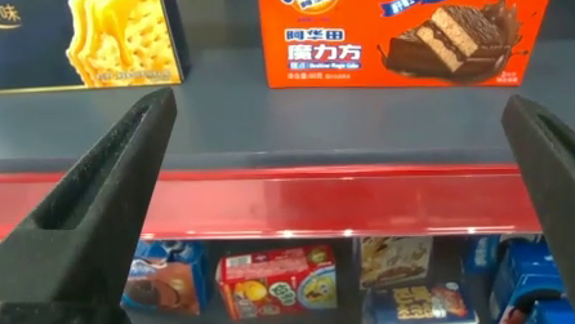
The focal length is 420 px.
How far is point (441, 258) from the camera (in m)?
0.591
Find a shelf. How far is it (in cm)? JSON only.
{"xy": [279, 138], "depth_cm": 24.9}
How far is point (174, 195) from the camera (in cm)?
23.9
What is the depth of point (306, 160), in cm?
23.9
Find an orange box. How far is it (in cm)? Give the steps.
Location: (410, 3)
Edges: (259, 5), (546, 0)
Apparent size = √((546 - 259)² + (5 - 0)²) = 287 px
Real size ≈ 17.2 cm
Distance = focal length × real size / apparent size = 420 × 17.2 / 287 = 25.2 cm
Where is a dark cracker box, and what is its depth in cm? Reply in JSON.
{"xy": [35, 9], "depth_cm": 26.0}
